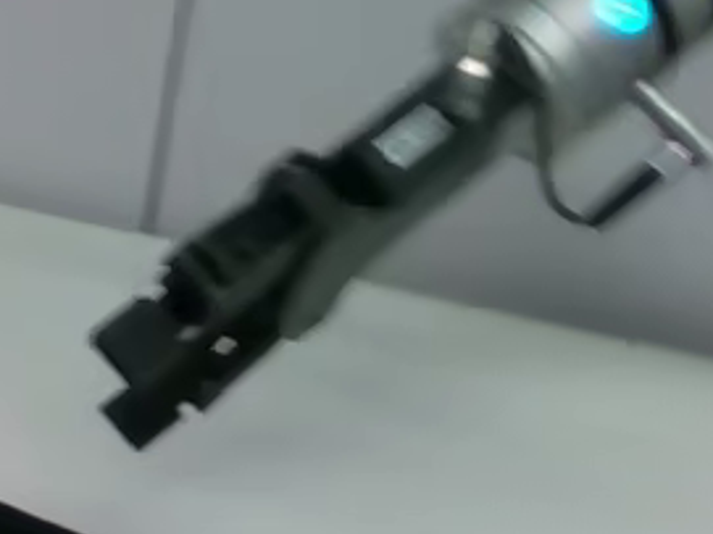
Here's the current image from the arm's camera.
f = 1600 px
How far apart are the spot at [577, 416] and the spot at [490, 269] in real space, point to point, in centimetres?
About 15.7 cm, straight-line.
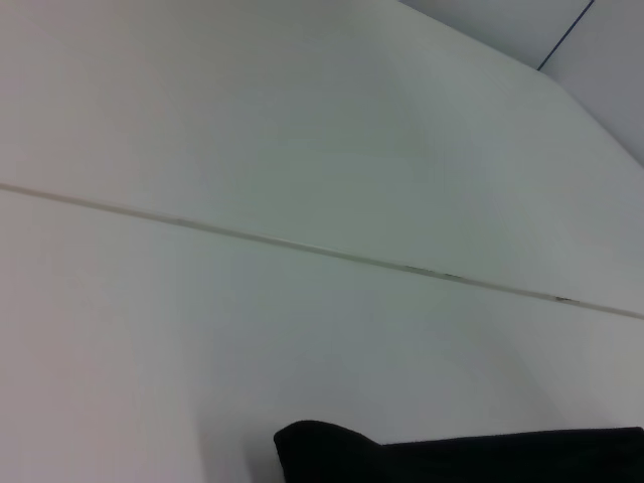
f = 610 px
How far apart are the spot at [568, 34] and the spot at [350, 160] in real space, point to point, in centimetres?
About 76.4 cm, straight-line.
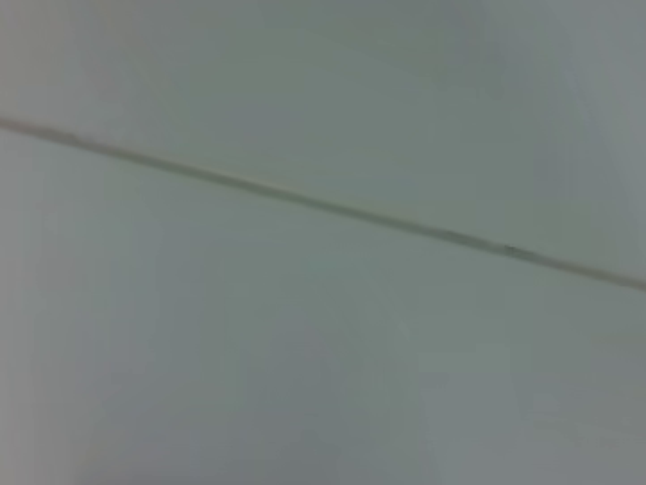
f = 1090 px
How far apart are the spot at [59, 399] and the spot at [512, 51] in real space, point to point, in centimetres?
About 36.3 cm, straight-line.
